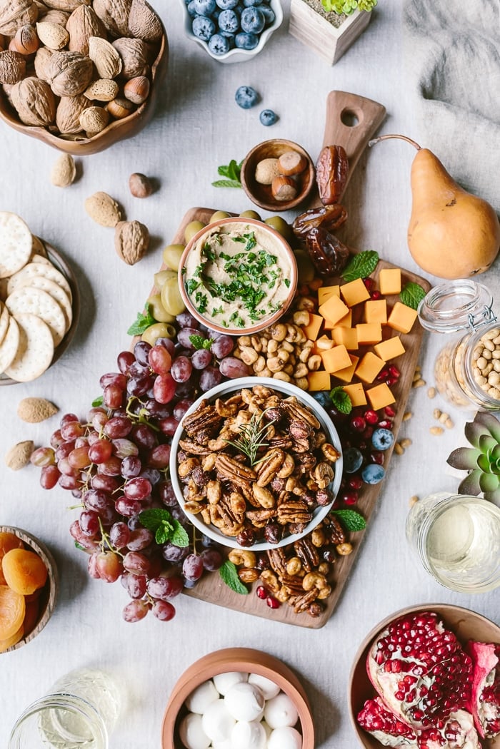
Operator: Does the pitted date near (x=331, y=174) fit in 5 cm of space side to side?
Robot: yes
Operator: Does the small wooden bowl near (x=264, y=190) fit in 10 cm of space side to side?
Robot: yes
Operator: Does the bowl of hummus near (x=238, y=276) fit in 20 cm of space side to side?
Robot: yes
